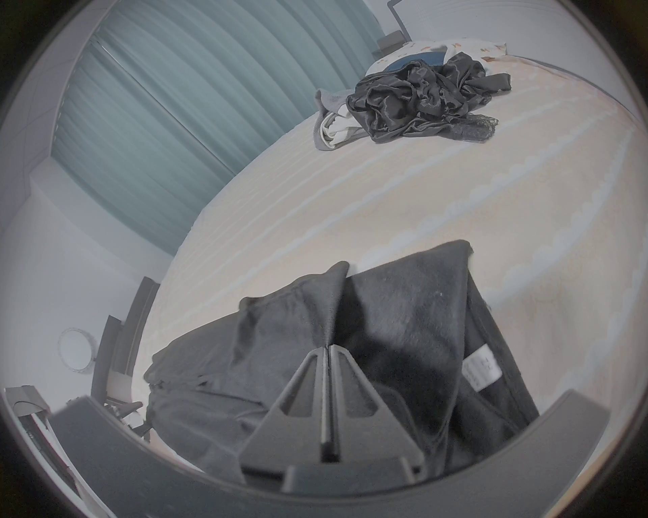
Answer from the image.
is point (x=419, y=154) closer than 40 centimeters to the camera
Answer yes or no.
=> yes
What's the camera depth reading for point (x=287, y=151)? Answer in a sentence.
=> I'd estimate 58.4 centimeters.
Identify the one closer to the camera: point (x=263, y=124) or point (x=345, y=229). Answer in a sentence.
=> Pretty sure it's point (x=345, y=229).
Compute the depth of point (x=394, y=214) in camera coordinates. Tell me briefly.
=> About 17.0 centimeters from the camera.
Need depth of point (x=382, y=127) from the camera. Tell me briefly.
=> 24.0 centimeters, roughly.
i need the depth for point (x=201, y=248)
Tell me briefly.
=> Estimated at 58.7 centimeters.
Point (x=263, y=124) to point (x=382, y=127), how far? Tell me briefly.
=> Around 140.7 centimeters, point to point.
